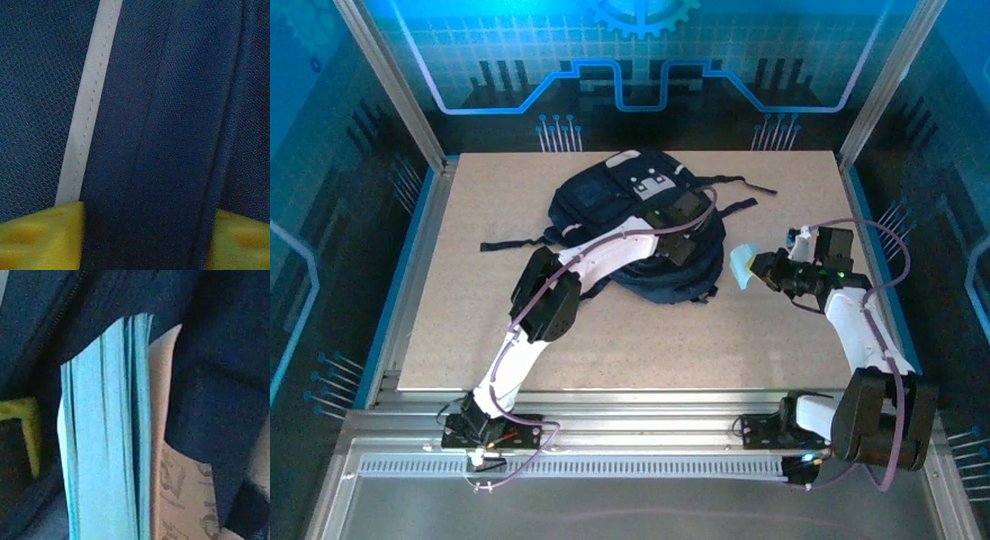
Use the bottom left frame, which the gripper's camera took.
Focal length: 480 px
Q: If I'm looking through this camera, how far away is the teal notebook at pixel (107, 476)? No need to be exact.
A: 7 cm.
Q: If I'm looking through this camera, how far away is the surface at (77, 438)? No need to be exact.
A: 8 cm.
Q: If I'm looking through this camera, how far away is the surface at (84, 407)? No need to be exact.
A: 8 cm.
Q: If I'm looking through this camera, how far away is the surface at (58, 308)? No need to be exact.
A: 22 cm.
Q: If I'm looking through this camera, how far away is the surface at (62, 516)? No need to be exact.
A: 22 cm.
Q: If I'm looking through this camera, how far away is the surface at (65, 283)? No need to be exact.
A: 21 cm.
